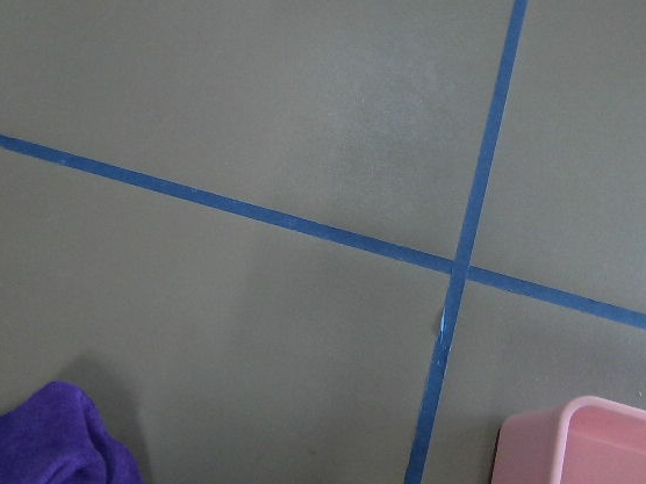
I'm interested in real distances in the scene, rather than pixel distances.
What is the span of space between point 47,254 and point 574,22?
0.429 m

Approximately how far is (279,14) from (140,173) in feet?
0.544

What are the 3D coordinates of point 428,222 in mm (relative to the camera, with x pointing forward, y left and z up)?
(374, -73, 14)

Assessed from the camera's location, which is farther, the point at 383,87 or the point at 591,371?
the point at 383,87

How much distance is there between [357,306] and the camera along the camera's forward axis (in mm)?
357

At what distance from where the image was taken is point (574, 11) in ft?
1.394

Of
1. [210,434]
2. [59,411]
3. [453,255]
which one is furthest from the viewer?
[453,255]

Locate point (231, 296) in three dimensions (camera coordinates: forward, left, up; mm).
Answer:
(357, 61, -36)

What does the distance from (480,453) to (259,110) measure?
27.6 centimetres

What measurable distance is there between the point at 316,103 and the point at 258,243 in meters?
0.115

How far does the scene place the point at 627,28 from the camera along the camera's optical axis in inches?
16.61

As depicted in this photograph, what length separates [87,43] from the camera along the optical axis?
0.408 metres

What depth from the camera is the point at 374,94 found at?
0.401 meters

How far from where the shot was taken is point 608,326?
357 millimetres

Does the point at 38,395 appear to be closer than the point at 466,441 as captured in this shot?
Yes

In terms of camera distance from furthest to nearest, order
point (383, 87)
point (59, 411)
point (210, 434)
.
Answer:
1. point (383, 87)
2. point (210, 434)
3. point (59, 411)

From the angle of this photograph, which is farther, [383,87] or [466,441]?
[383,87]

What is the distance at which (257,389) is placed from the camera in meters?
0.341

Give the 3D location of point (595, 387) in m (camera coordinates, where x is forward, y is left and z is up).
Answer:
(0.347, -0.174, -0.093)

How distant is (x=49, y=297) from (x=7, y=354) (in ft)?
0.143

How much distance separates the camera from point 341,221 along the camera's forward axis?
1.224 ft

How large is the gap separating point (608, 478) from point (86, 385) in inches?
12.92

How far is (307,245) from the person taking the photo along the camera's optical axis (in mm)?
368
